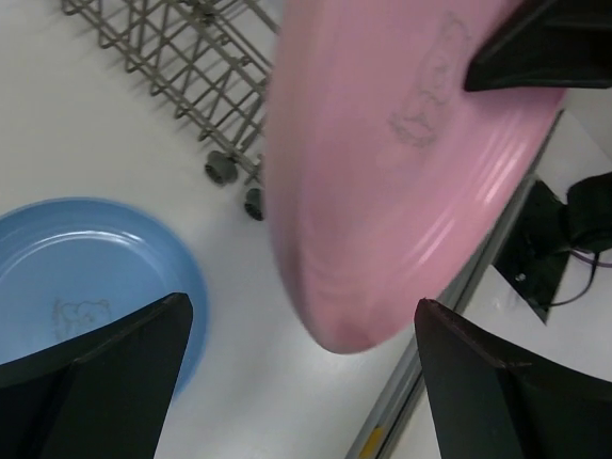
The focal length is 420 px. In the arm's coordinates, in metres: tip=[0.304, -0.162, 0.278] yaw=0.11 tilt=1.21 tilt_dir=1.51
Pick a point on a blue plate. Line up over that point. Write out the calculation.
Blue plate: pixel (66, 266)
Spot straight below the gripper: (299, 305)
Gap right in the picture ≈ -0.108 m
Gap up in the picture ≈ 0.066 m
Picture right, in the arm's axes = (cos(yaw), sin(yaw)) = (cos(0.11), sin(0.11)) = (0.994, 0.110)
Picture up, in the arm's axes = (-sin(yaw), cos(yaw)) = (-0.110, 0.994)
Move = gap right * picture right + gap up * picture up = -0.108 * (0.994, 0.110) + 0.066 * (-0.110, 0.994) = (-0.115, 0.054) m
Goal = tip + move = (0.304, -0.162) + (-0.115, 0.054) = (0.189, -0.108) m
Length of the move = sqrt((-0.115)^2 + 0.054^2) = 0.127 m
Already lined up (within 0.02 m)? 0.127 >= 0.02, so no
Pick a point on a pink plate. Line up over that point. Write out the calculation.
Pink plate: pixel (393, 167)
Spot straight below the gripper: (299, 305)
Gap right in the picture ≈ 0.033 m
Gap up in the picture ≈ 0.057 m
Picture right, in the arm's axes = (cos(yaw), sin(yaw)) = (cos(0.11), sin(0.11)) = (0.994, 0.110)
Picture up, in the arm's axes = (-sin(yaw), cos(yaw)) = (-0.110, 0.994)
Move = gap right * picture right + gap up * picture up = 0.033 * (0.994, 0.110) + 0.057 * (-0.110, 0.994) = (0.027, 0.060) m
Goal = tip + move = (0.304, -0.162) + (0.027, 0.060) = (0.331, -0.102) m
Length of the move = sqrt(0.027^2 + 0.060^2) = 0.066 m
Already lined up (within 0.02 m)? 0.066 >= 0.02, so no
